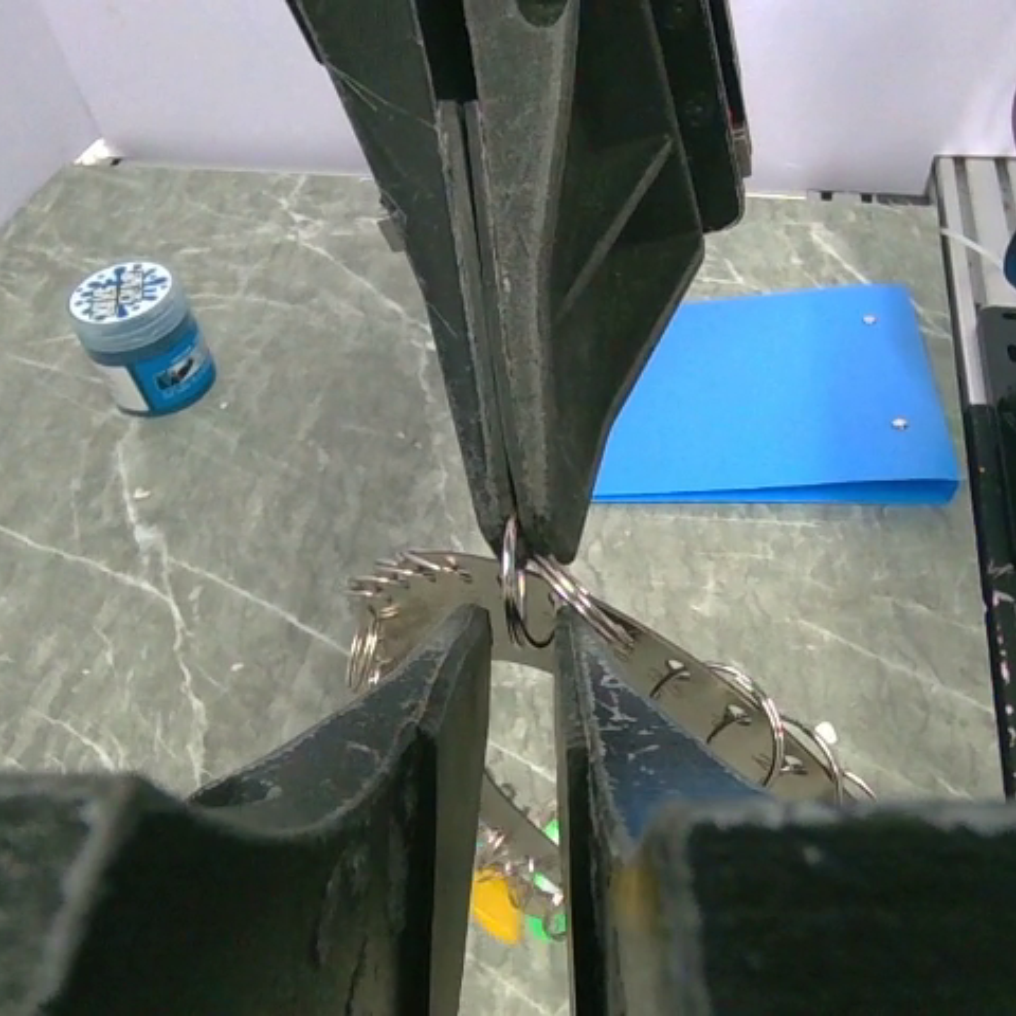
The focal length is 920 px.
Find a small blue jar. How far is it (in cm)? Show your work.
Location: (132, 312)
Edges: (107, 267), (178, 409)
Span in pixels = √((178 - 107)² + (409 - 267)²) = 159 px
True span ≈ 9.1 cm
Depth = focal length × true span / span in pixels = 920 × 9.1 / 159 = 52.7 cm
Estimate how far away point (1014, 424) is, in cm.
48.5
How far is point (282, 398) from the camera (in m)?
0.560
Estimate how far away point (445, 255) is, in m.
0.137
